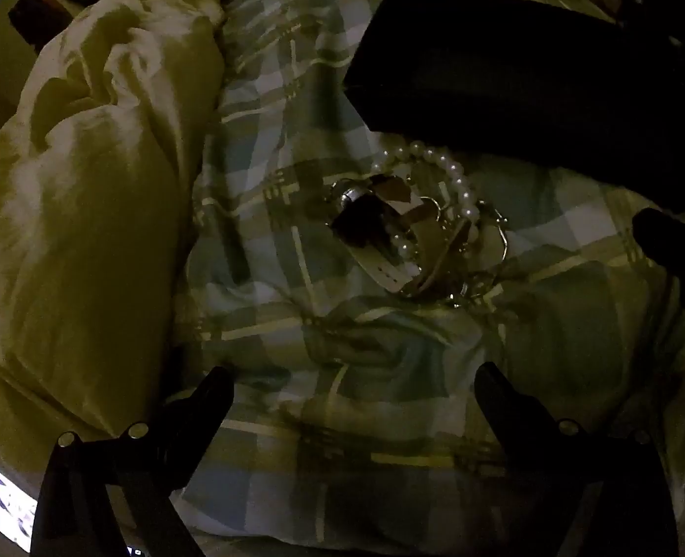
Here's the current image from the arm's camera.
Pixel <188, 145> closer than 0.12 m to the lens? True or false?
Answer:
false
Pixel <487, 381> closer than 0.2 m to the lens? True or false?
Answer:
true
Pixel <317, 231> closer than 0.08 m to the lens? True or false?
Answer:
false
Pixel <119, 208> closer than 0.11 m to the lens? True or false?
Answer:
false
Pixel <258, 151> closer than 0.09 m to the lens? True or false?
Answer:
false
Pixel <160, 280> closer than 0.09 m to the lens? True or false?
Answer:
false
